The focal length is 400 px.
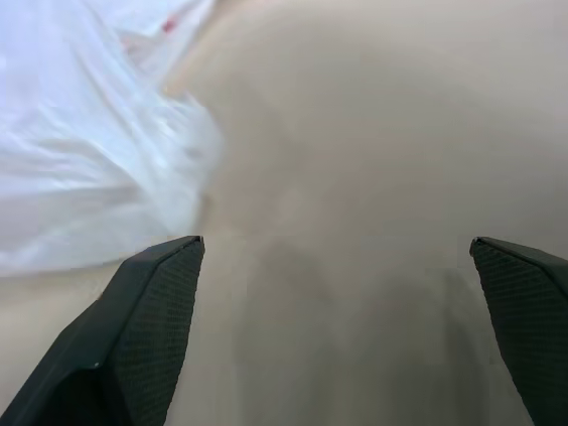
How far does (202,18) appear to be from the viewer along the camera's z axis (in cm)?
24.7

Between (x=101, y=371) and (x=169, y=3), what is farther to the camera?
(x=169, y=3)

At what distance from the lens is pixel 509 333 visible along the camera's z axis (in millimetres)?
83

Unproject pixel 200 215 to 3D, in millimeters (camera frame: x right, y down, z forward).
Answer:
(-28, 1, 134)

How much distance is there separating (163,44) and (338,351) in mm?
204

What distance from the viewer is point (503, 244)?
0.305ft

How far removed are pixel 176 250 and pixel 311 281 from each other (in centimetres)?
4.4

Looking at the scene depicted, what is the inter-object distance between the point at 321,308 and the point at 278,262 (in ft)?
0.072

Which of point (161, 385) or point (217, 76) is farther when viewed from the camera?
point (217, 76)

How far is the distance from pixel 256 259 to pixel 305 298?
0.073ft

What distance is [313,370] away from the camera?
9.7 cm

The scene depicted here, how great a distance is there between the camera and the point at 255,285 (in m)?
0.118

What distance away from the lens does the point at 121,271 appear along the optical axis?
73mm

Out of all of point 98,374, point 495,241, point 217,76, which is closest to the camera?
point 98,374

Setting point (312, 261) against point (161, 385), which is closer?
point (161, 385)

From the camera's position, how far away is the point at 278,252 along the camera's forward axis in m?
0.125

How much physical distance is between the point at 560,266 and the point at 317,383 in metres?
0.058

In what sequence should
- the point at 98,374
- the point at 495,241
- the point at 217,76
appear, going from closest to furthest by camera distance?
the point at 98,374
the point at 495,241
the point at 217,76

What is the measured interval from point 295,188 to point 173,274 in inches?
2.65

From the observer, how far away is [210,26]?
9.43 inches

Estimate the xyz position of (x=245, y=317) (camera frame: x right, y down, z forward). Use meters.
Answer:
(-0.011, 0.029, 0.111)

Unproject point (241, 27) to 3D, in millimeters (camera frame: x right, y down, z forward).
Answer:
(-25, -107, 233)

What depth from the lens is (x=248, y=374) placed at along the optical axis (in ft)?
0.326
